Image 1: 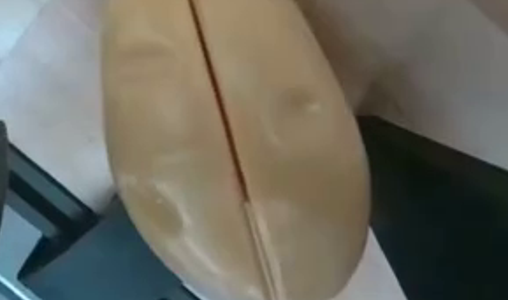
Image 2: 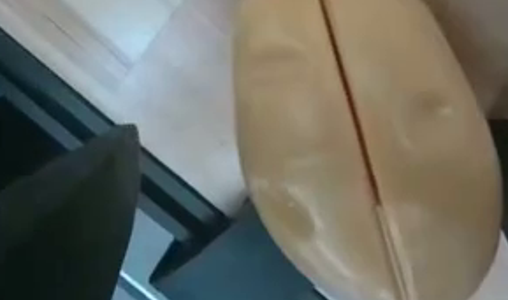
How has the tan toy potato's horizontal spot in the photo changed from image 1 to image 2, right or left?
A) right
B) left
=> A) right
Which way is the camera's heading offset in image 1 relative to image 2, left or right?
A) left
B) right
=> B) right
